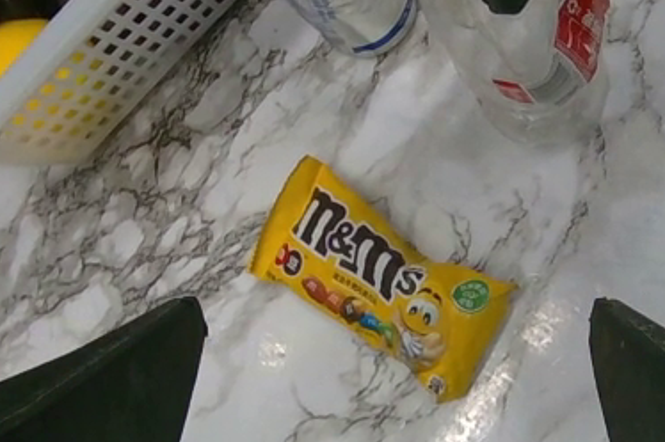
If you stood behind the camera looking the way it points, which hand would be on the side of the short bottle at (x=530, y=64): right or left? Format: JSON
=> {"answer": "right"}
To approach the short bottle at (x=530, y=64) from its side facing away from the gripper, should you come in from the left or right, in the camera's view? Format: JSON
=> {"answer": "right"}
